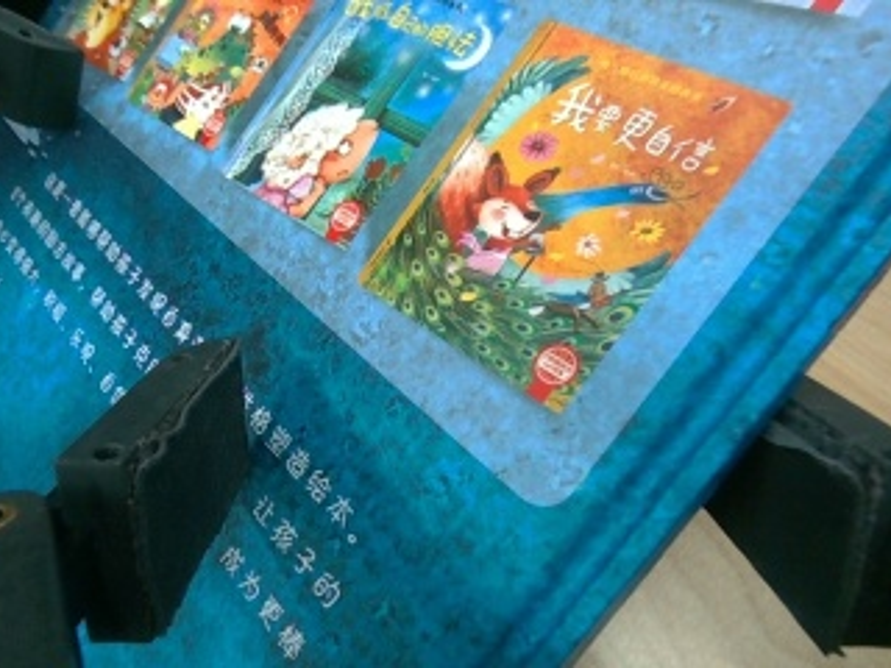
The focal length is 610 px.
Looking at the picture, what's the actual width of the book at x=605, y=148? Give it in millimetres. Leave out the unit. 43
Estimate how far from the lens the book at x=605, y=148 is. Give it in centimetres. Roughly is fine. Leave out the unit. 8
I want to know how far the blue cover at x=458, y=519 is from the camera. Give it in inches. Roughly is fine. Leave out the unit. 3
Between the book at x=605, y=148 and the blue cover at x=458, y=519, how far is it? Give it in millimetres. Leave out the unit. 50
